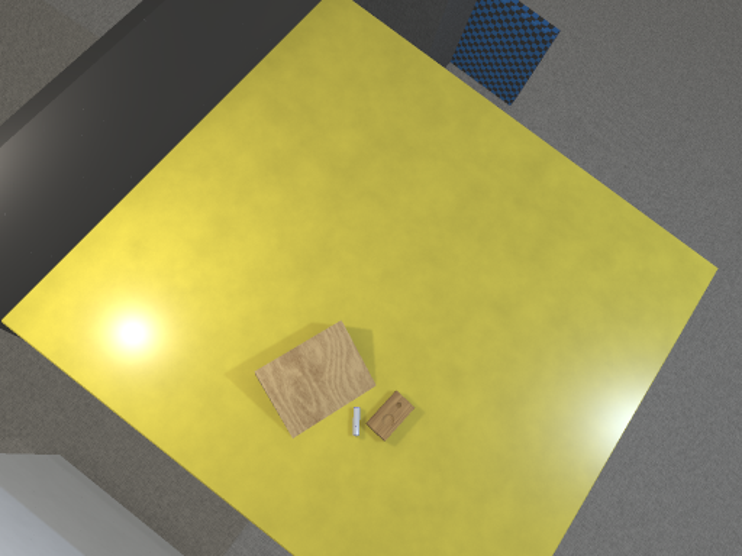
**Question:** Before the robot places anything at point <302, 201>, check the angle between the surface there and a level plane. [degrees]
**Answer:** 0

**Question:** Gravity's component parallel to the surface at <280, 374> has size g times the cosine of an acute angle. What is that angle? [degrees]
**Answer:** 70

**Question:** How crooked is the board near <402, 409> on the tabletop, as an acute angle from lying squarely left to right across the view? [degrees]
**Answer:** 47

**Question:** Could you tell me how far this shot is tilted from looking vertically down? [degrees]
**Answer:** 18

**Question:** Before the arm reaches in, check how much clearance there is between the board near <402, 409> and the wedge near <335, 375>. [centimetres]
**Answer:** 2.9

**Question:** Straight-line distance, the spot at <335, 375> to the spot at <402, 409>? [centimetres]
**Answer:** 12.0

